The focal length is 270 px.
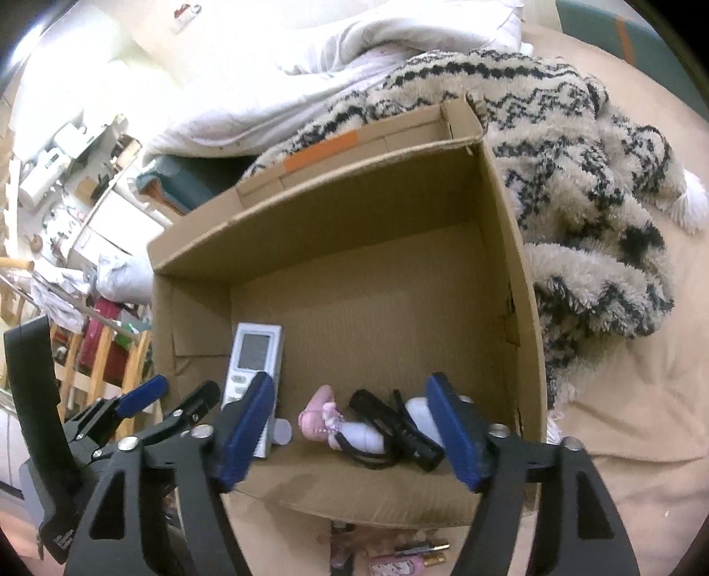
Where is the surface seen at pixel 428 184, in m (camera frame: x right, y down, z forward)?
(0.044, -0.072, 0.144)

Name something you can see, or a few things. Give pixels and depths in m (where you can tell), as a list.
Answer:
- fluffy striped blanket (599, 222)
- flashlight (394, 425): 0.180 m

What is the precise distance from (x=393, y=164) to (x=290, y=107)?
1.409ft

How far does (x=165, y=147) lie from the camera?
379mm

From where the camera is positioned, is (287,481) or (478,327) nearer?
(287,481)

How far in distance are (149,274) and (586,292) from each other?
217.4 centimetres

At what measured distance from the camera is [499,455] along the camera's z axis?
0.060 m

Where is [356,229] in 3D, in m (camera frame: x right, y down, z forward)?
(0.002, -0.059, 0.200)

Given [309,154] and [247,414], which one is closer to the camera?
[247,414]

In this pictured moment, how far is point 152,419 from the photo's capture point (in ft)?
3.723

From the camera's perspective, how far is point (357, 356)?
229 mm

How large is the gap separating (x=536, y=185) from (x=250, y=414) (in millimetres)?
249

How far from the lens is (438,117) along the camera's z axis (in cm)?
23.1

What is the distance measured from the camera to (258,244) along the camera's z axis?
20.3 centimetres

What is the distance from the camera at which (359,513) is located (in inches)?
4.76

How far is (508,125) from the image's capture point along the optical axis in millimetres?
207

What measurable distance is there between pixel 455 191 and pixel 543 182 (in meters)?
0.093

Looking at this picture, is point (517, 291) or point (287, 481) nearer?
point (517, 291)
